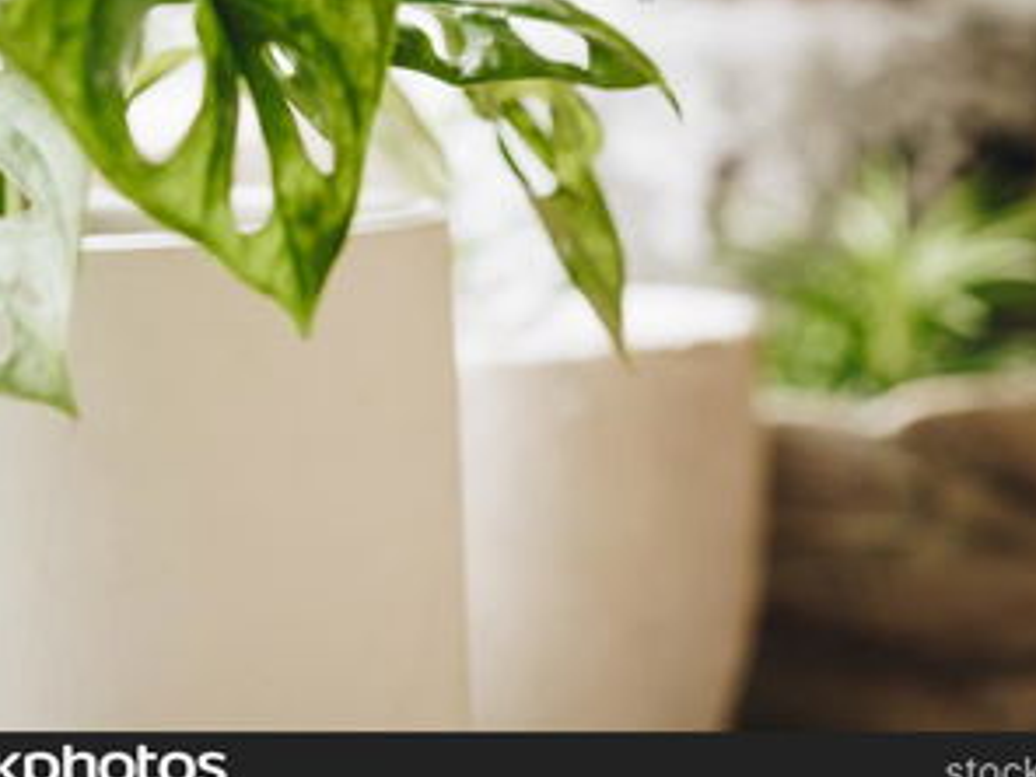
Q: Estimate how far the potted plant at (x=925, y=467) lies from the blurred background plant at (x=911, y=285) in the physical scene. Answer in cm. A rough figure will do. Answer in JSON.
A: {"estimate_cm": 12}
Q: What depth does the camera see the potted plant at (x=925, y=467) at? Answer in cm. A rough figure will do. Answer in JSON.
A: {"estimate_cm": 113}
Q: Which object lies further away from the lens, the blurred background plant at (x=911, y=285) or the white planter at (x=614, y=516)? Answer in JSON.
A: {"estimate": "blurred background plant"}
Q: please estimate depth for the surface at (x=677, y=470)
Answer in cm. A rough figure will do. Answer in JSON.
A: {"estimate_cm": 96}
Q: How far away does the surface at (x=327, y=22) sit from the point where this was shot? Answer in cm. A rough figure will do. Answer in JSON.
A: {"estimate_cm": 69}
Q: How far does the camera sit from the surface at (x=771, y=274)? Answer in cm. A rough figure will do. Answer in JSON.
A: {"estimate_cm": 125}
